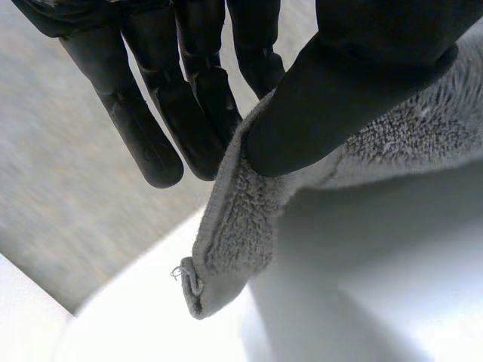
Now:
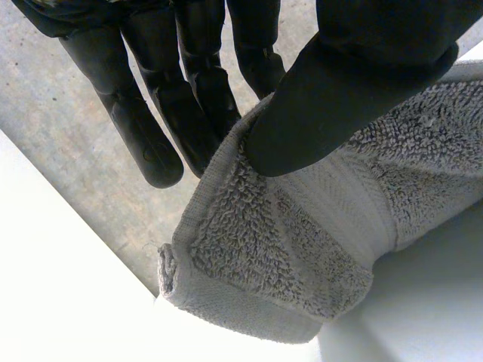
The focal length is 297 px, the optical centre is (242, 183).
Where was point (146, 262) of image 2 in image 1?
[60, 275]
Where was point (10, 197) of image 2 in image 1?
out of view
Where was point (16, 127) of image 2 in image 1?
out of view
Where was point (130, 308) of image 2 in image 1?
[31, 335]
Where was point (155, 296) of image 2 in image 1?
[74, 314]
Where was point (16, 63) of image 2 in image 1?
out of view
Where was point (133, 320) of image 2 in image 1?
[34, 349]
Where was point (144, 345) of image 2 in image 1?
out of view
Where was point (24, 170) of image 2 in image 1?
out of view
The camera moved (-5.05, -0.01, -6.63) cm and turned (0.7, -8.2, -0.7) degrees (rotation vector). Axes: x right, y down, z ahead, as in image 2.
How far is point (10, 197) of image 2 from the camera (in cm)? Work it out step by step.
Same point in image 1: out of view, so can't triangulate
Estimated depth ≈ 51.1 cm
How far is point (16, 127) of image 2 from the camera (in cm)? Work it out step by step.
Same point in image 1: out of view, so can't triangulate
Estimated depth ≈ 61.5 cm
